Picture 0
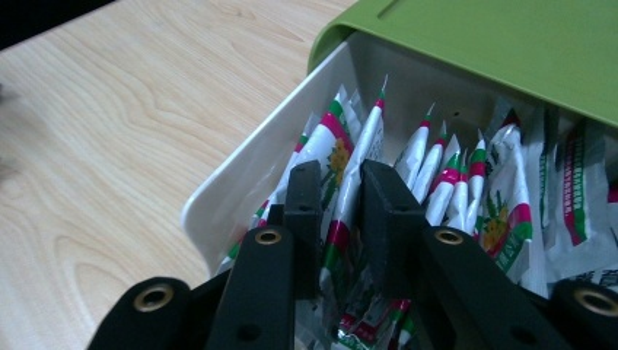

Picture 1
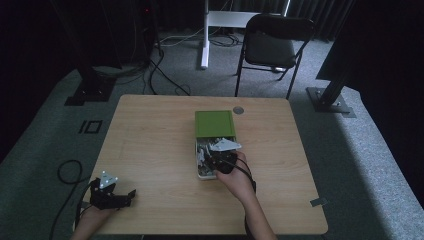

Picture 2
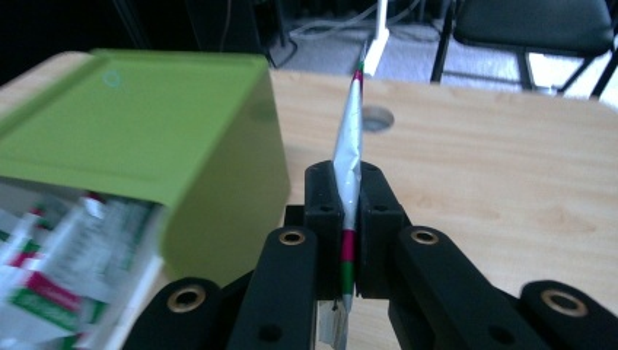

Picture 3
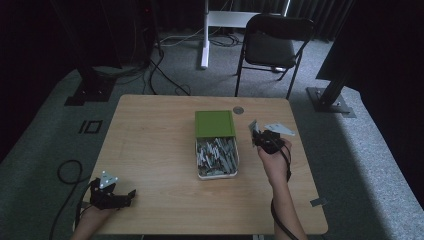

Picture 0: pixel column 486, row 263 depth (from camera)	0.062 metres
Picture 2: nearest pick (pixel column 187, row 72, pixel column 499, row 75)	Pixel column 187, row 72
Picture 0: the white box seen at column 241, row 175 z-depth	0.115 metres
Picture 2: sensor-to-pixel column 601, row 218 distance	0.248 metres
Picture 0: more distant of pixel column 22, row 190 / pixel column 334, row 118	Pixel column 22, row 190
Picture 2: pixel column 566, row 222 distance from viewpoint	0.247 metres
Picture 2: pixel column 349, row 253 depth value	0.081 metres
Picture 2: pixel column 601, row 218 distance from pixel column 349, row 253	0.276 metres
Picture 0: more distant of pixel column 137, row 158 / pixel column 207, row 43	Pixel column 207, row 43
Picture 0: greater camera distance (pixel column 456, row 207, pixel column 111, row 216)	Pixel column 111, row 216
